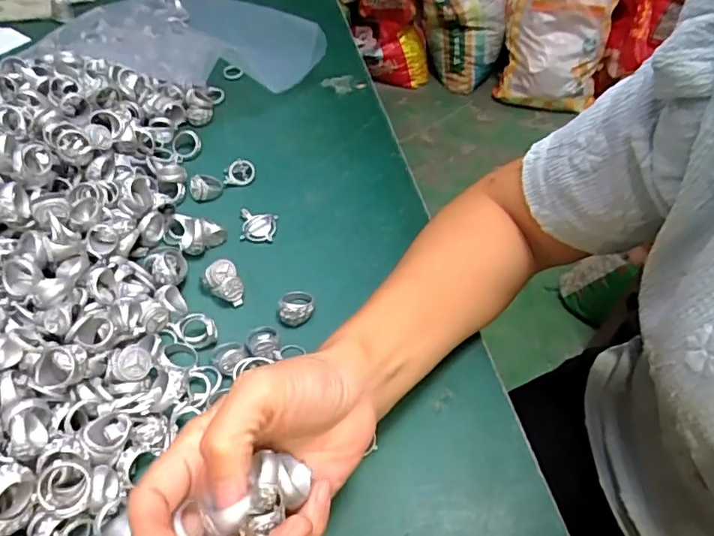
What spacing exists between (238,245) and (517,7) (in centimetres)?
174.9

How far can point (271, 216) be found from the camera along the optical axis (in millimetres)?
437

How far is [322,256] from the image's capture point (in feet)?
1.388

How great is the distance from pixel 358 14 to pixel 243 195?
1.537 metres

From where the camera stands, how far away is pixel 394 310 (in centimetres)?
30.4

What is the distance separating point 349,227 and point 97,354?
0.679 feet

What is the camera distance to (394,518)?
30.0 cm

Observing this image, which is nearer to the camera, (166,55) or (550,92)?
(166,55)

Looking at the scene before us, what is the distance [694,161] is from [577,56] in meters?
1.790

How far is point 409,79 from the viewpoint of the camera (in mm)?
2009

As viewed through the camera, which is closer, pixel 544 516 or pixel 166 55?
pixel 544 516

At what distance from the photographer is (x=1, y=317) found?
30.8 cm

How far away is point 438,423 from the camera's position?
34.1cm

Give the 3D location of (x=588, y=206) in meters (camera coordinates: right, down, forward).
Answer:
(0.135, -0.036, 0.319)

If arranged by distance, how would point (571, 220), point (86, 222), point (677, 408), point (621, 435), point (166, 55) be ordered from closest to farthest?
point (677, 408) < point (571, 220) < point (86, 222) < point (621, 435) < point (166, 55)

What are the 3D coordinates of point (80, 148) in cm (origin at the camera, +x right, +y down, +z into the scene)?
(-21.2, -9.2, 42.0)

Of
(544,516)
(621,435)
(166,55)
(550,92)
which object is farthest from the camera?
(550,92)

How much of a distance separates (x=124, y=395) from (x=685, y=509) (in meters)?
0.371

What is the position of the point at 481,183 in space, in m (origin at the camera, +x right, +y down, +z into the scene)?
(0.089, -0.060, 0.391)

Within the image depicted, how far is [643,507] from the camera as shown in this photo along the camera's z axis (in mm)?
401

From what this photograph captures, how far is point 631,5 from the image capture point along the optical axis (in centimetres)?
175.6

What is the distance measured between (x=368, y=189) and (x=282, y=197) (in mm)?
74
